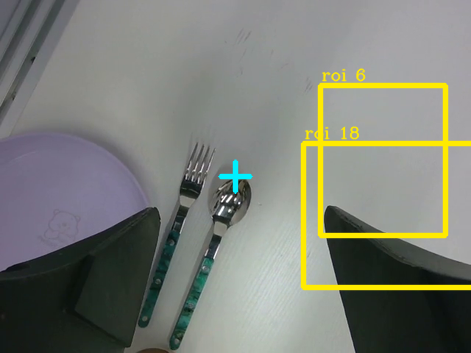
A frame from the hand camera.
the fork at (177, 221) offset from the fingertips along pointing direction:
83 mm.
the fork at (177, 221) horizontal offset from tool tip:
Left 69 mm.
